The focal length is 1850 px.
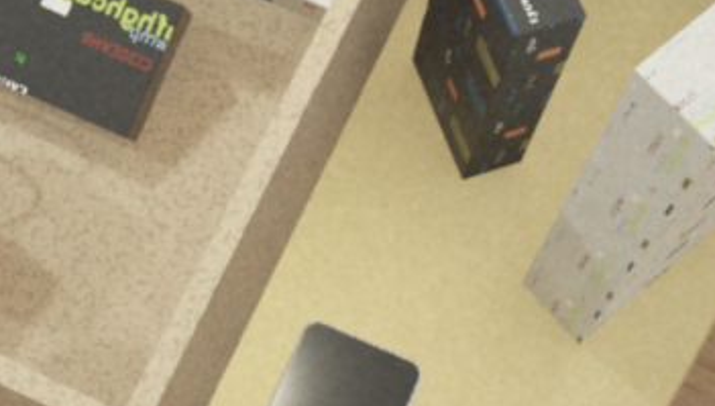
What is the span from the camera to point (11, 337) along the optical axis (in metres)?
1.094

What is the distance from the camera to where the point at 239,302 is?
101.7cm

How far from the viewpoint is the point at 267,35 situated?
1.183m

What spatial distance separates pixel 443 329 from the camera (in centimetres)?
112.5

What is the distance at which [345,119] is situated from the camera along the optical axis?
45.20 inches

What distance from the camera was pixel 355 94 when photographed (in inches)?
45.04

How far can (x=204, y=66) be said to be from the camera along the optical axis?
117.1 centimetres

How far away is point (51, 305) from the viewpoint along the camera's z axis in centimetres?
110.4

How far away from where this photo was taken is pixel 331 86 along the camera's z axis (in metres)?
0.998
